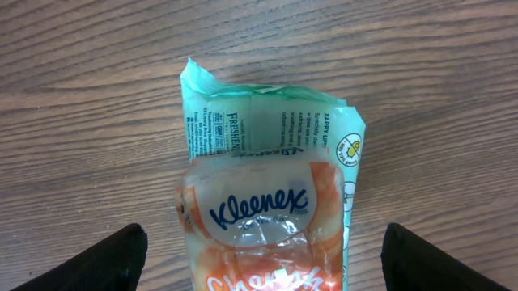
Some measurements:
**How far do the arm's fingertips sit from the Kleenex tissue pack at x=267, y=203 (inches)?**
0.9 inches.

